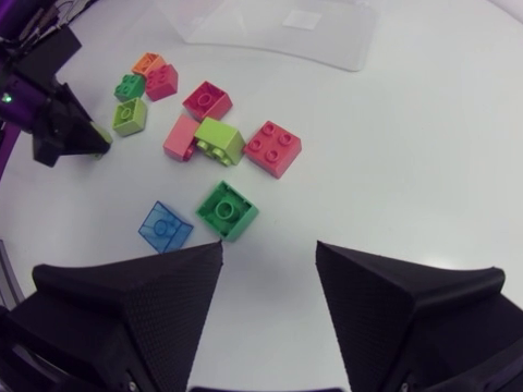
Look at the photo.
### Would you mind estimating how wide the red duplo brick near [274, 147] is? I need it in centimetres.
Approx. 3.6 centimetres

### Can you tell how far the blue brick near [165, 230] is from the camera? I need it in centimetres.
Approx. 17.3 centimetres

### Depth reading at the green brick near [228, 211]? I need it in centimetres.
Approx. 17.7 centimetres

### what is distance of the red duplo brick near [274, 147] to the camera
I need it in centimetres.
Approx. 18.2 centimetres

